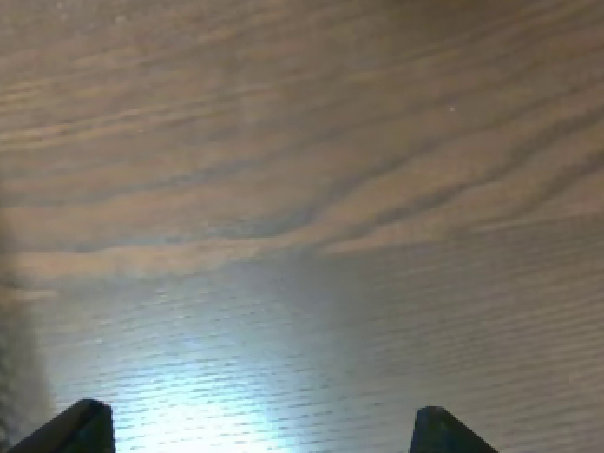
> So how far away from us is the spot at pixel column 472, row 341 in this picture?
286 mm
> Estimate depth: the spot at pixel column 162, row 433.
293 mm
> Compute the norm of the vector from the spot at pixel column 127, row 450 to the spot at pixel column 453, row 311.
187 mm
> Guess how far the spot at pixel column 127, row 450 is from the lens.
295 mm
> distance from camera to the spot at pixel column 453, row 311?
285 mm
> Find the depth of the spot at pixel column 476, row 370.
286 mm
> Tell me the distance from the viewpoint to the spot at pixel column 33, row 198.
289 mm
